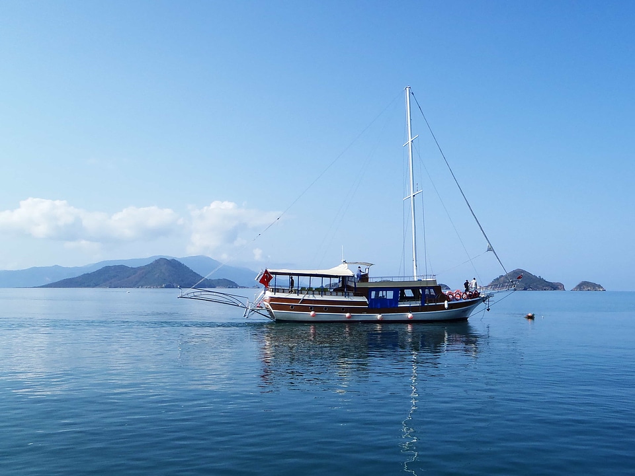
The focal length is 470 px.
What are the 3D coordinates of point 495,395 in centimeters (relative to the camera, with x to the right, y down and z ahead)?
(817, 723, 2142)

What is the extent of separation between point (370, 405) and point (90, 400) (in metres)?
11.9

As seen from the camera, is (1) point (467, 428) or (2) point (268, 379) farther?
(2) point (268, 379)

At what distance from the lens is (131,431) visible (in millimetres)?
15766

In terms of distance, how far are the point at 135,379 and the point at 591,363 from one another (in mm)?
28936

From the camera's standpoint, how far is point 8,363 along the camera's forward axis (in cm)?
3005

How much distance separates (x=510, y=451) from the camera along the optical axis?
14.2m

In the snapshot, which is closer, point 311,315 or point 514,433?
point 514,433

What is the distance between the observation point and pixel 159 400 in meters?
19.9

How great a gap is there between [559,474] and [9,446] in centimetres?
1602

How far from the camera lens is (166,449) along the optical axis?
46.0 ft

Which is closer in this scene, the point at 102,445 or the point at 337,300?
the point at 102,445

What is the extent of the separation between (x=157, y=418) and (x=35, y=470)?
5.04 m

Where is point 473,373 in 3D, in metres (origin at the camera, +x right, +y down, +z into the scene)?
(9.05, 7.83, 27.06)

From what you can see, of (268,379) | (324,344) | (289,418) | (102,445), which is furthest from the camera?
(324,344)

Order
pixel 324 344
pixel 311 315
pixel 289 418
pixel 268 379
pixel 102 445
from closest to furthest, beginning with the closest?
1. pixel 102 445
2. pixel 289 418
3. pixel 268 379
4. pixel 324 344
5. pixel 311 315

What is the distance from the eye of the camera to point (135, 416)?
57.4 ft

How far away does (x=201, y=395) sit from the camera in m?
21.0

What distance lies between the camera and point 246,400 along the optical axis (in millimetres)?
20203

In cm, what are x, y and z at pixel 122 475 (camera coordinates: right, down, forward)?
(-508, 618, 1216)

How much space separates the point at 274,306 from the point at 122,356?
27166 millimetres

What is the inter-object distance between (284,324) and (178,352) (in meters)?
24.8

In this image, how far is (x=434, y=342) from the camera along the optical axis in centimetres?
4150
